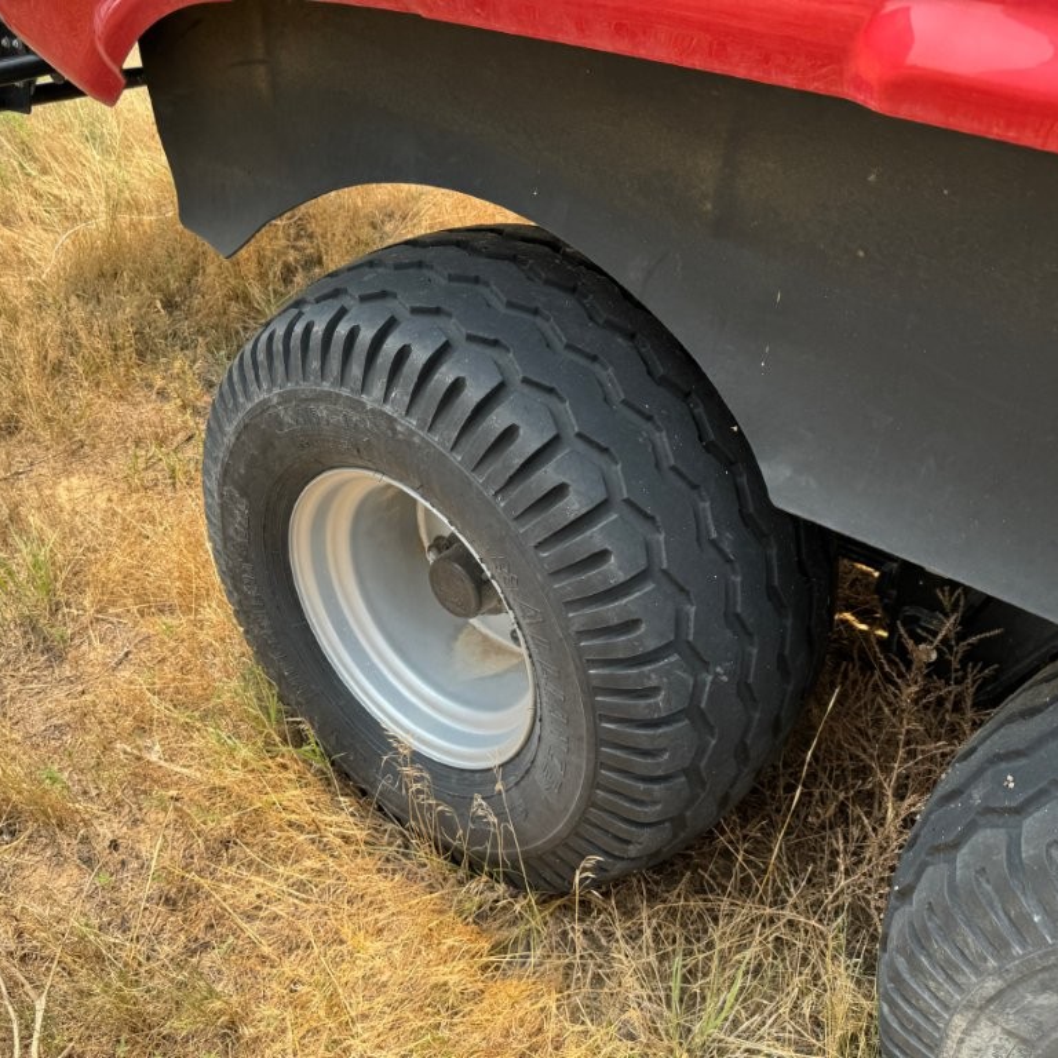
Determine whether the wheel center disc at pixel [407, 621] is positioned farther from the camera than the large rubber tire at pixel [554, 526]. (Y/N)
Y
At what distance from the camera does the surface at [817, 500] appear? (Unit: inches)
Looks like 68.7 inches.
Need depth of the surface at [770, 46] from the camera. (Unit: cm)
About 152.3 centimeters from the camera.
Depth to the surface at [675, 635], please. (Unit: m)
Looks like 1.944 meters.
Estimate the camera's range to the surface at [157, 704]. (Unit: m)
Approximately 2.642 meters.
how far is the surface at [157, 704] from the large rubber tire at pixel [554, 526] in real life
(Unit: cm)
About 91.4 centimeters apart.
